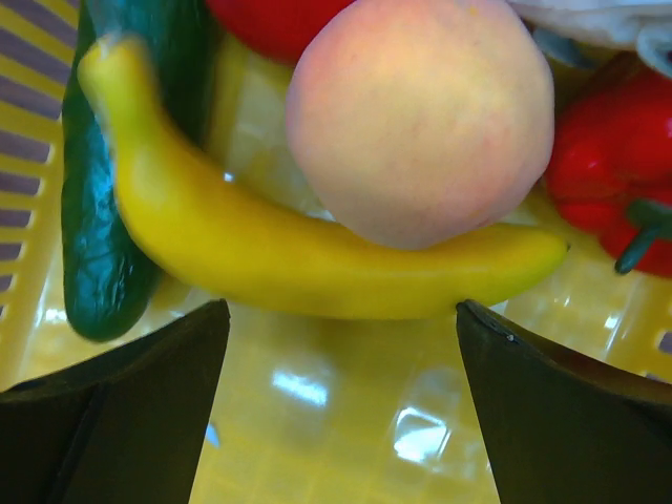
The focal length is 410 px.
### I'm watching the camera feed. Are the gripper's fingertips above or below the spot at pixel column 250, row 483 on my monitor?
Above.

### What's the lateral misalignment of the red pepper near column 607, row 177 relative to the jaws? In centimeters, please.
Right by 8 cm.

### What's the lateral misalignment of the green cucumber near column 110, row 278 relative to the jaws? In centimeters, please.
Left by 8 cm.

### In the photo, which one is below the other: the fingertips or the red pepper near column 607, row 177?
The fingertips.

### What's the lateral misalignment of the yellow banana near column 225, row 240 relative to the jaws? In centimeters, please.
Left by 4 cm.

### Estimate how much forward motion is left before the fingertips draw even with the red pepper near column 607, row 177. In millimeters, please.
19 mm.

